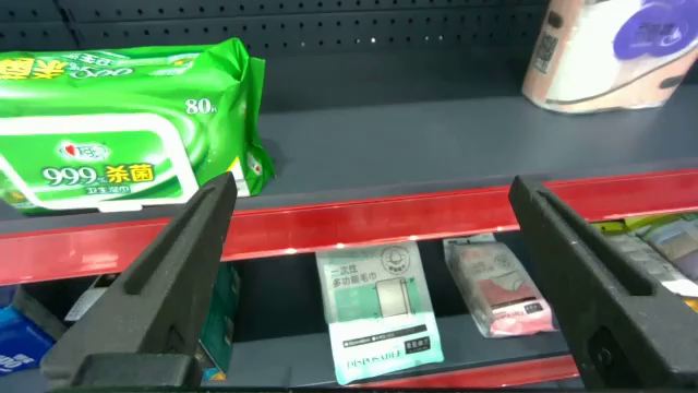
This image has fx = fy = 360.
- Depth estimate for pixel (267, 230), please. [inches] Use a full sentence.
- Along the camera's viewing axis, pixel (267, 230) is 10.4 in out.
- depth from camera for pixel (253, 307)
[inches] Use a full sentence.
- Relative to the camera, pixel (253, 307) sits at a depth of 25.2 in.
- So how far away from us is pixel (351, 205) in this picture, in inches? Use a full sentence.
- Pixel (351, 205) is at a depth of 10.3 in.
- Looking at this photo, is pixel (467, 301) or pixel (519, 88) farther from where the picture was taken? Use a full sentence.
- In terms of distance to the camera, between pixel (467, 301) and pixel (519, 88) the larger belongs to pixel (467, 301).
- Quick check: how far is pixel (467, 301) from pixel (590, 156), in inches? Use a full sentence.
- The distance from pixel (467, 301) to pixel (590, 156) is 15.7 in.
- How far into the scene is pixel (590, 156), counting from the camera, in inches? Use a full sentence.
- Pixel (590, 156) has a depth from the camera of 11.6 in.
